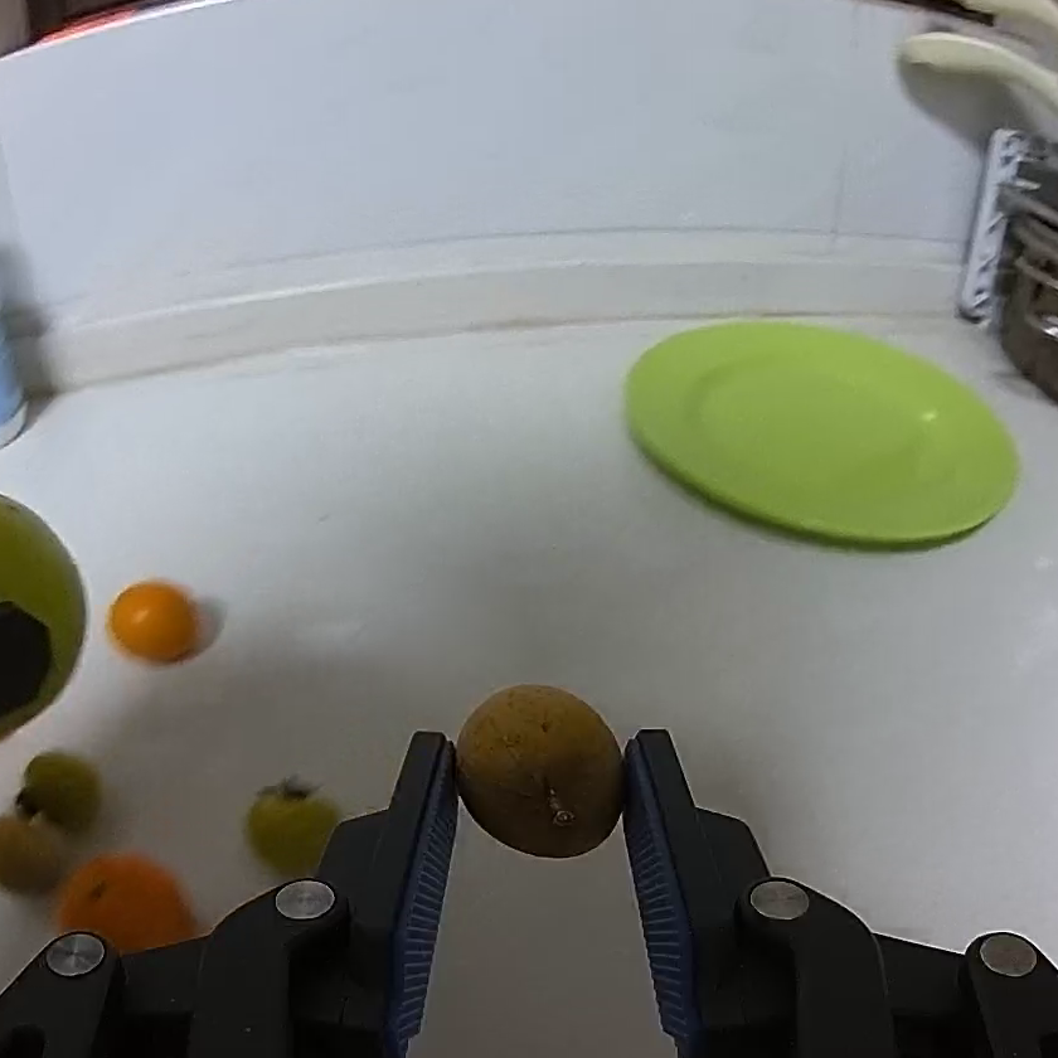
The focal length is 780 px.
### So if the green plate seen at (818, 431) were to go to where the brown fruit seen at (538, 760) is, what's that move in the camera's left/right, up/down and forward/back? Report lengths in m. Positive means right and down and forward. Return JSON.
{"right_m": -0.155, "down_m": 0.094, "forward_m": -0.301}

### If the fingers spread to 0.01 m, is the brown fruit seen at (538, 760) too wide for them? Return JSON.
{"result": true}

